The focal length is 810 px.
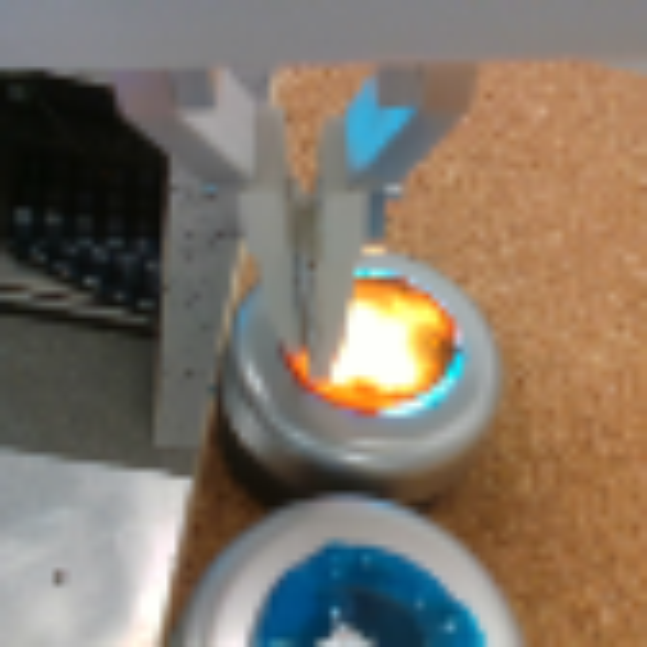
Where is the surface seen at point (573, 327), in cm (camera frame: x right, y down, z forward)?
(7.8, 0.1, 26.2)

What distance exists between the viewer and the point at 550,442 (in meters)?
0.232

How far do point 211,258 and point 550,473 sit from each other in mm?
975

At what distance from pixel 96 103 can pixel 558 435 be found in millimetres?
1365

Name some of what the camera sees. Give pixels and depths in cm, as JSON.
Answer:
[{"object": "blue button", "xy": [358, 596], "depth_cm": 15.0}, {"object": "red button", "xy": [381, 358], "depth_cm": 18.8}]

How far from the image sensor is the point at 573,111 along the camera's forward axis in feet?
1.111

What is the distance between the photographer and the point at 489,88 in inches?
13.33

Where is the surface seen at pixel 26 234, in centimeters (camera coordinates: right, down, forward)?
(-58.4, -17.3, 156.7)

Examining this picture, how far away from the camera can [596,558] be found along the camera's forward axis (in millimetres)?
211

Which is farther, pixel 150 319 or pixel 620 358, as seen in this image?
pixel 150 319

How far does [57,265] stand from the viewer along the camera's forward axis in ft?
5.116

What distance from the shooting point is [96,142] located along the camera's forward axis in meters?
1.481

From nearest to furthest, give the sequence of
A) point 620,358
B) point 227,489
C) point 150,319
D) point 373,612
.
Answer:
point 373,612, point 227,489, point 620,358, point 150,319

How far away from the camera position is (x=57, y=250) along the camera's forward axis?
1.563m

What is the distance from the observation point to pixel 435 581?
0.157 meters

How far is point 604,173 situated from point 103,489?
1.583ft

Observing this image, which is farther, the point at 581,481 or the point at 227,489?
the point at 581,481

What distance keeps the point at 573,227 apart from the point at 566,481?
0.349ft
